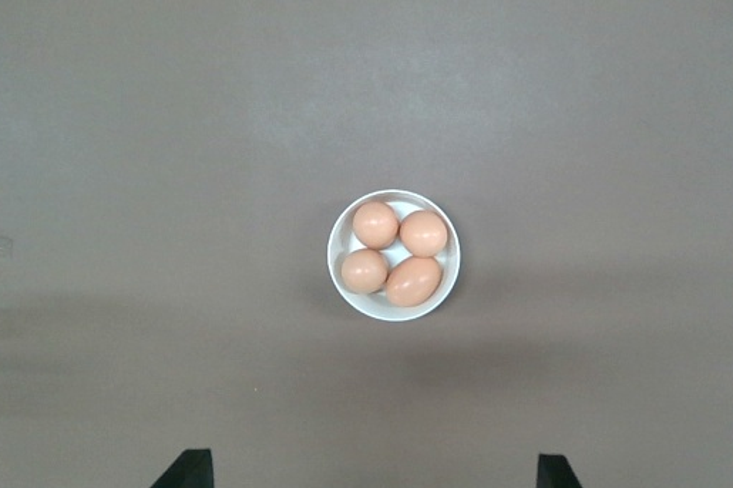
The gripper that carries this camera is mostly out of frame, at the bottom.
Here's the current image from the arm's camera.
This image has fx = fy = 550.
Along the approach direction, how far must the gripper still advance to reach the egg bowl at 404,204?
A) 30.0 inches
B) 14.1 inches
B
How close are the fingertips to the brown egg at 414,279, distance-wise?
A) 6.2 inches
B) 13.1 inches
B
Distance and direction, both horizontal and vertical, from the gripper's aim to the egg bowl?
A) 0.1 inches to the right and 2.9 inches down
B) 0.1 inches to the right and 2.9 inches up
B
